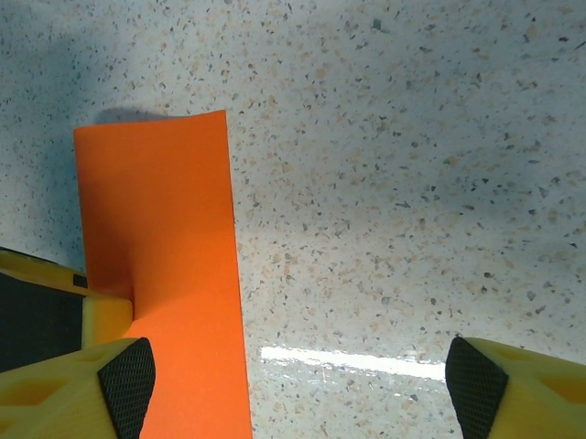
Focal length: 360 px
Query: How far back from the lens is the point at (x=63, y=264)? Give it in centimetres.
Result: 23.6 cm.
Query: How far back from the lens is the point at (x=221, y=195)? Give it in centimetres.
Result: 17.2 cm.
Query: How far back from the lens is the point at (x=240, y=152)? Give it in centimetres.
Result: 16.6 cm.
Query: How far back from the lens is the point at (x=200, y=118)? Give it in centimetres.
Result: 17.4 cm.
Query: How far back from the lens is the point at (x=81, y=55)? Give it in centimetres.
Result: 20.9 cm.
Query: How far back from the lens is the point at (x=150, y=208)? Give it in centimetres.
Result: 19.2 cm.
